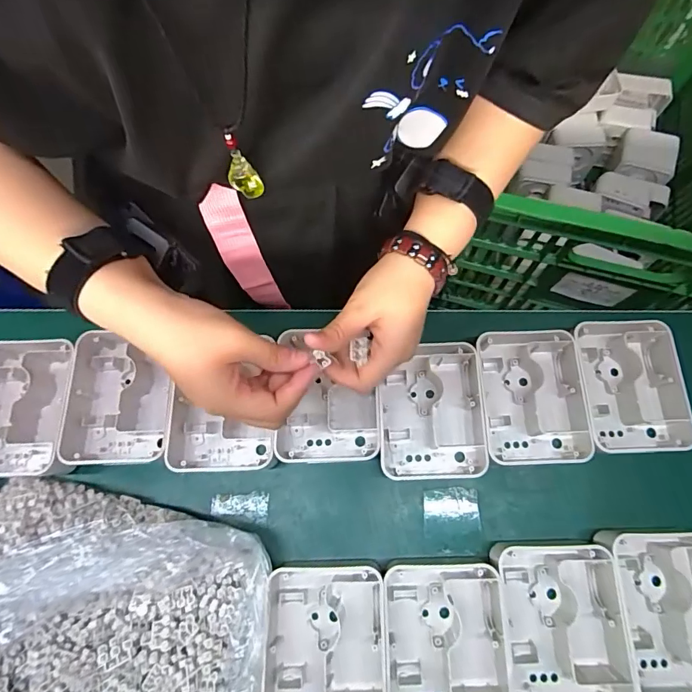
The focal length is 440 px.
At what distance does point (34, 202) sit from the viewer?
27.5 cm

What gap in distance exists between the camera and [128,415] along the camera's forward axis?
0.456 m

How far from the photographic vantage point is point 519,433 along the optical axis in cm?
43.0

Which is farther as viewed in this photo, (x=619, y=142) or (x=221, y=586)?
(x=619, y=142)

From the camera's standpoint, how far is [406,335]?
11.71 inches

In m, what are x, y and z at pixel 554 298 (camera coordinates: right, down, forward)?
(0.290, -0.066, 0.590)

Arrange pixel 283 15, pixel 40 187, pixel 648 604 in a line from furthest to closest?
1. pixel 648 604
2. pixel 40 187
3. pixel 283 15

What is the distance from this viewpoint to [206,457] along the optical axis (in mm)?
443

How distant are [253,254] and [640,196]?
726 mm

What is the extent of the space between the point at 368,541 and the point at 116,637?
221 millimetres

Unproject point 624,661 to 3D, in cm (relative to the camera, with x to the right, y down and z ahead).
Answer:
(22.3, 25.2, 34.2)

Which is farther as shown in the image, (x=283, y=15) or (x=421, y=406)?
(x=421, y=406)

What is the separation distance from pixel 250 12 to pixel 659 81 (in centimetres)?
99.7

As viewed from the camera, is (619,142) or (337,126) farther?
(619,142)

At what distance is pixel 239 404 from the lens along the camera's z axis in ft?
0.896

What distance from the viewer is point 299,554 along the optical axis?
0.411m

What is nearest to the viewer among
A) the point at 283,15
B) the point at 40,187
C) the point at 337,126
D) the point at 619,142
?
the point at 283,15

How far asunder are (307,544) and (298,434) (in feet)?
0.332

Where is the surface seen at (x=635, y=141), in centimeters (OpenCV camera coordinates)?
(53.5, -37.6, 77.0)

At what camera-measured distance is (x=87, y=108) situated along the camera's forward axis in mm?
244

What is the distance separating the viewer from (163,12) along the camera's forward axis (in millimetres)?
174

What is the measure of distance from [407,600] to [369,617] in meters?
0.036

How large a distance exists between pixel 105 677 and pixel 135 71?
444 millimetres
